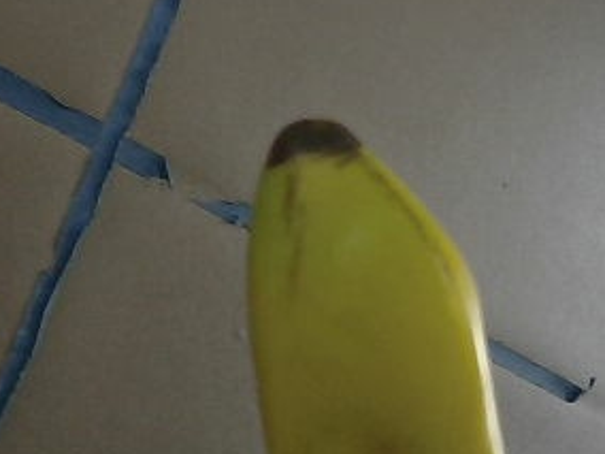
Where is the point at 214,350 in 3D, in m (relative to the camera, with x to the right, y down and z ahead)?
(-0.033, 0.046, 0.373)

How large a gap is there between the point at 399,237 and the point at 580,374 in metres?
0.42

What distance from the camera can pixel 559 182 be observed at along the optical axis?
1.651 feet

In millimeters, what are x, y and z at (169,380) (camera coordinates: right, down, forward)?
(-48, 55, 362)

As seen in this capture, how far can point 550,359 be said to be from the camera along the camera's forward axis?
509mm

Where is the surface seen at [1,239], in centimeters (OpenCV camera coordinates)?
(-9.5, 0.4, 31.7)

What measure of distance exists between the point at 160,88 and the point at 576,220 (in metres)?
0.26

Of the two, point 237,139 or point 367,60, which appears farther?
point 367,60

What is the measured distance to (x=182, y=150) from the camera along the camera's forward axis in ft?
1.17

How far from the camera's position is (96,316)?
1.118ft

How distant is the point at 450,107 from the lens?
0.45 metres

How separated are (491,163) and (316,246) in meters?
0.35

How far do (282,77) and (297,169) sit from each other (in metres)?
0.25

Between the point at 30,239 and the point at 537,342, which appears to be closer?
the point at 30,239

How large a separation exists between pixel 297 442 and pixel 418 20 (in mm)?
324

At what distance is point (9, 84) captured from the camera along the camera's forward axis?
0.32 metres

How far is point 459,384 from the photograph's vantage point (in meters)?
0.13

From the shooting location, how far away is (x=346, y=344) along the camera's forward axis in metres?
0.13

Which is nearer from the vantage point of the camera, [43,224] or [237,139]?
[43,224]

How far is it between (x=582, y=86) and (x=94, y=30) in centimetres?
28.2

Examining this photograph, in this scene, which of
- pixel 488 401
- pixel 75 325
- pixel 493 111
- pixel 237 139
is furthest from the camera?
pixel 493 111

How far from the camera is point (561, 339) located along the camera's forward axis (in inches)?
20.21

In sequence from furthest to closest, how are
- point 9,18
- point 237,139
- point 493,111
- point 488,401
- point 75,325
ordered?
1. point 493,111
2. point 237,139
3. point 75,325
4. point 9,18
5. point 488,401
